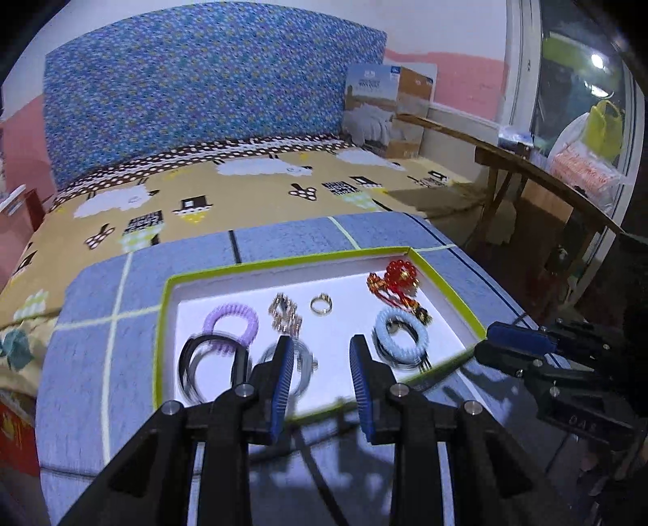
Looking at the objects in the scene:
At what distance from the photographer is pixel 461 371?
0.649 feet

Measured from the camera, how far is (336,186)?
0.714 m

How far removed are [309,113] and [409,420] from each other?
149.4 centimetres

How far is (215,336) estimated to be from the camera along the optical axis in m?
0.177

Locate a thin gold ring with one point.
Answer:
(321, 304)

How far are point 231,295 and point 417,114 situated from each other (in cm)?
134.4

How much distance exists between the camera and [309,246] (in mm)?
323

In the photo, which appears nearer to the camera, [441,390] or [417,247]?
[441,390]

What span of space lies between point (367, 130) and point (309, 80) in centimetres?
43.9

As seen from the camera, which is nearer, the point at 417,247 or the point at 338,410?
the point at 338,410

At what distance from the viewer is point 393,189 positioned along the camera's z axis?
763 mm

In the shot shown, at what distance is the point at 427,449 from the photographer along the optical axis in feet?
0.166

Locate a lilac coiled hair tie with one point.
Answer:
(230, 323)

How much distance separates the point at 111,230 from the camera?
1.432ft

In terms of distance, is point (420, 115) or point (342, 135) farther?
point (342, 135)

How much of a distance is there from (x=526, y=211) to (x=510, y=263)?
275 mm

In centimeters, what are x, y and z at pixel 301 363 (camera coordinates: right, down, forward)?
(-1.6, 6.9, 19.3)

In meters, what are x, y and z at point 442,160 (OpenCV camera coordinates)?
(0.684, -0.661, 1.164)

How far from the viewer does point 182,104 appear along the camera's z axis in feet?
2.731
